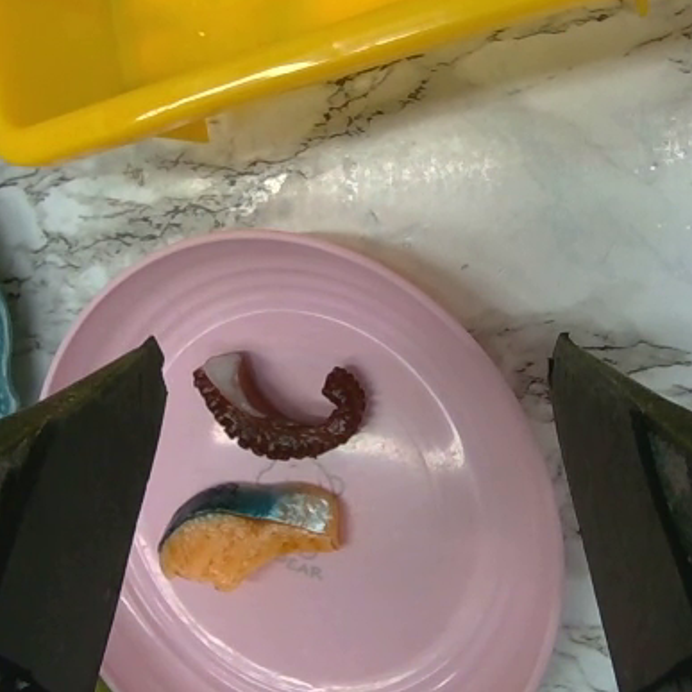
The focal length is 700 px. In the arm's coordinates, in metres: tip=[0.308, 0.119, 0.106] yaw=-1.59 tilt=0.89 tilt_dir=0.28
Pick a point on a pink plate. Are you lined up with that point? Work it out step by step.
Pink plate: at (437, 601)
Where the gripper would land if lowered straight down: (445, 324)
Offset right in the image ≈ -0.010 m
Offset up in the image ≈ -0.100 m
Image right, in the arm's axes = (cos(yaw), sin(yaw)) = (cos(-1.59), sin(-1.59)) = (-0.019, -1.000)
Image up, in the arm's axes = (-sin(yaw), cos(yaw)) = (1.000, -0.019)
Move = offset right * image right + offset up * image up = -0.010 * (-0.019, -1.000) + (-0.100) * (1.000, -0.019) = (-0.100, 0.012) m
Target = tip + move = (0.308, 0.119) + (-0.100, 0.012) = (0.208, 0.131) m
Distance to move = sqrt((-0.100)^2 + 0.012^2) = 0.101 m
Lined up (within 0.02 m)? 0.101 >= 0.02, so no
